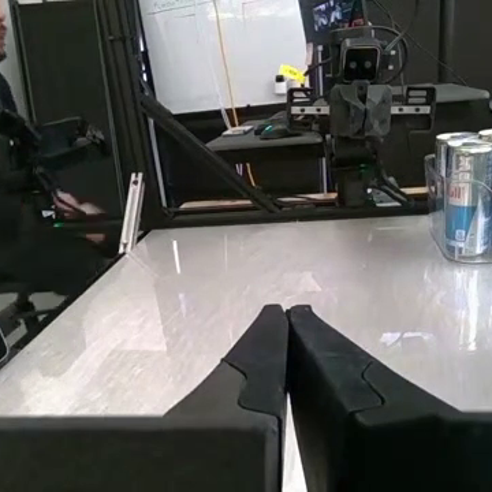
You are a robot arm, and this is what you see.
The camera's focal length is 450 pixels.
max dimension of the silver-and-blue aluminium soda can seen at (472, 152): 14 cm
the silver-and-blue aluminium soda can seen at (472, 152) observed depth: 53 cm
